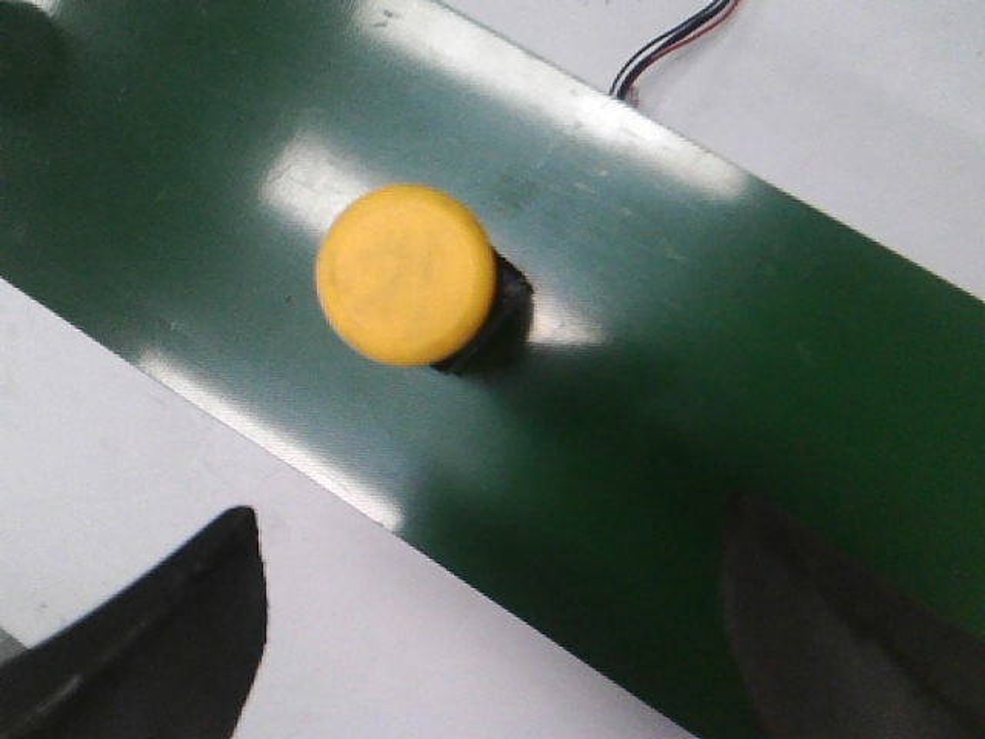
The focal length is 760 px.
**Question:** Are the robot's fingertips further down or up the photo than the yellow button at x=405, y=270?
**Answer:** down

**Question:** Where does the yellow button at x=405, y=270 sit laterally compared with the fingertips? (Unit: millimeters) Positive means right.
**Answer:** -17

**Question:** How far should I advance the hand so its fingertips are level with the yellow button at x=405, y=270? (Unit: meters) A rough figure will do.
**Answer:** 0.03

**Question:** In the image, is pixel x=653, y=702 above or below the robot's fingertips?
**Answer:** below

